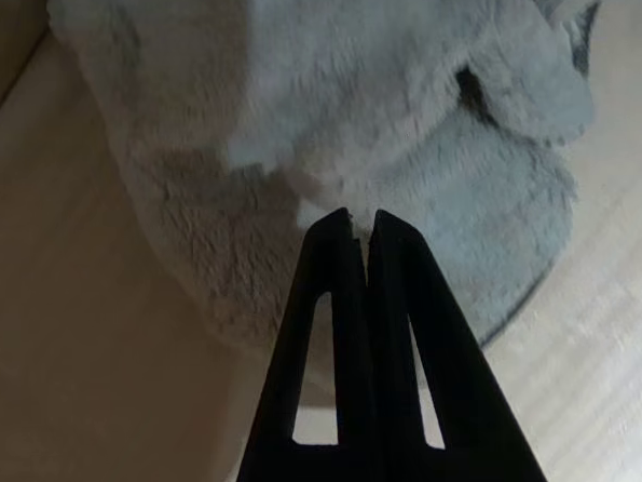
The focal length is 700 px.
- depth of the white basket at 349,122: Not in view
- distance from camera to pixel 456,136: 170mm
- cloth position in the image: 318,69
